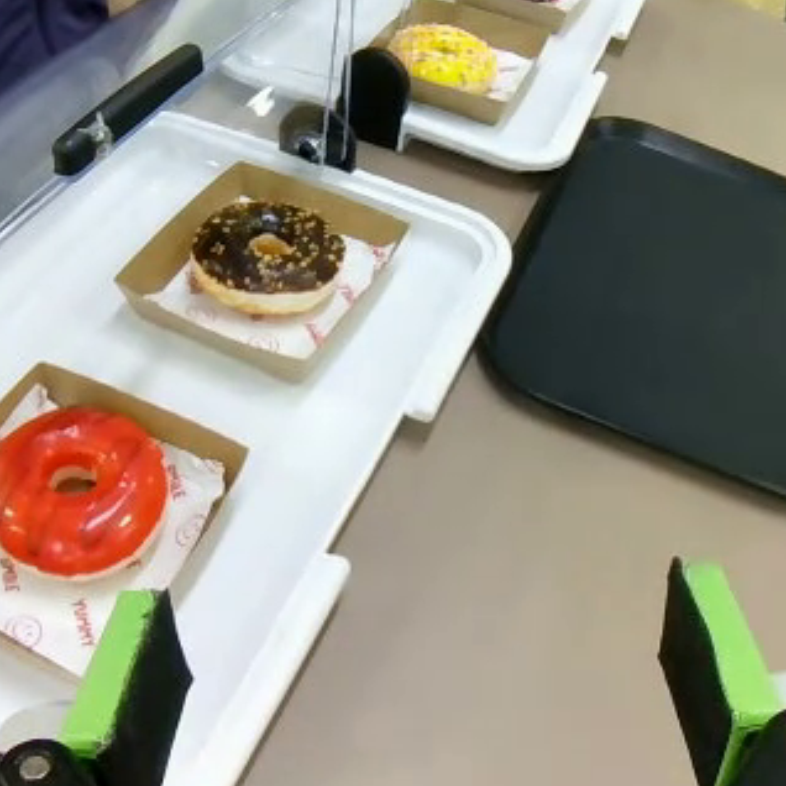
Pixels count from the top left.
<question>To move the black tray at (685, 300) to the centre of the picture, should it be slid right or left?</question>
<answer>left</answer>
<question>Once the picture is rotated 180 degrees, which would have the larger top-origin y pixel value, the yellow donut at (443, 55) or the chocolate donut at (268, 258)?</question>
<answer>the yellow donut</answer>
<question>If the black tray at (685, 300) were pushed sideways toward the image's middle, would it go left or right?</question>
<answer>left</answer>
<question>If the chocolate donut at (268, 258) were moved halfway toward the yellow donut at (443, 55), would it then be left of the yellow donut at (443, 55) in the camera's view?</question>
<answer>yes</answer>
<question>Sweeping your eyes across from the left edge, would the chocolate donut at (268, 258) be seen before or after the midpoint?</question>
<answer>before</answer>
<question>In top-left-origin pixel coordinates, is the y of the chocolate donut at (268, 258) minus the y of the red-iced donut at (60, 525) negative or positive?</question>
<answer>negative</answer>
